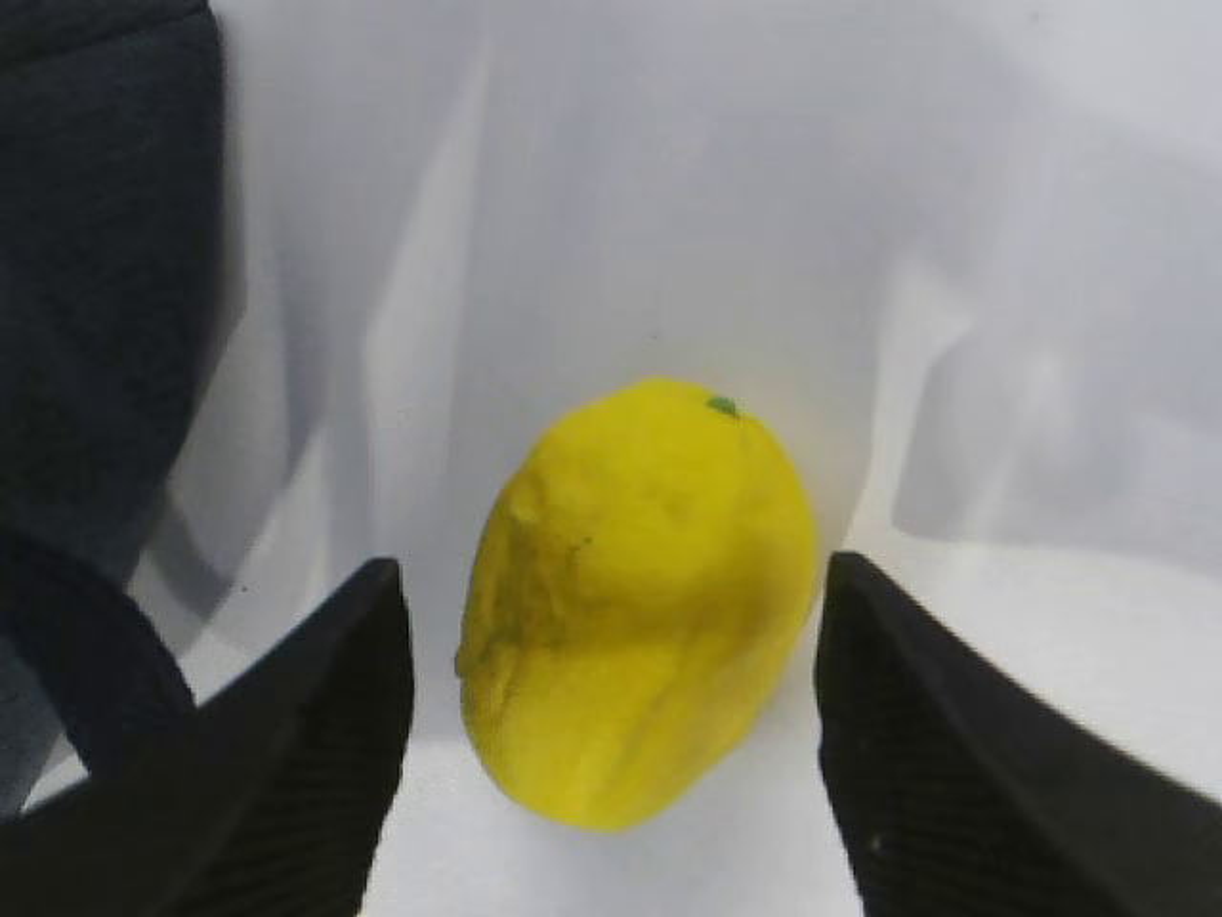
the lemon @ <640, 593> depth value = 12.4 cm
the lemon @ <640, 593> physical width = 5.0 cm
